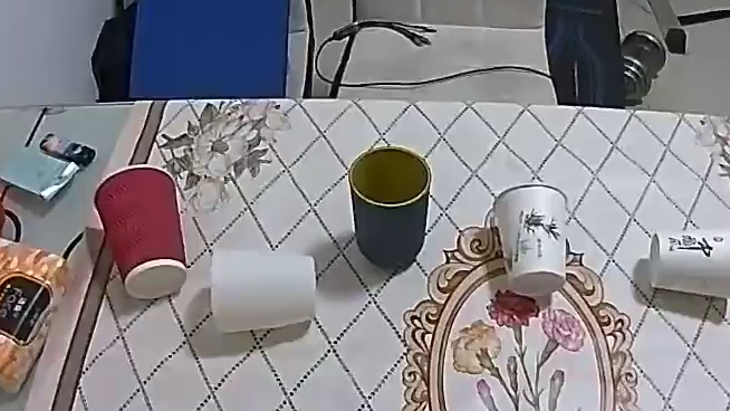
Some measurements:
Which direction, right or left as seen in the image, should the black character be nudged to get it closer to the plain white cup @ <262, 292>?
left
Suppose the planner mirrors the frame horizontally. Which side, left or right, holds the black character?
left
With x counting up from the image's left edge, would assigning the plain white cup @ <262, 292>'s x to the red paper cup @ <138, 231> by mistake give an x that is too large or too small?
too large
If the image were rotated by two quarter turns, would the red paper cup @ <138, 231> sit on the left or right?
right
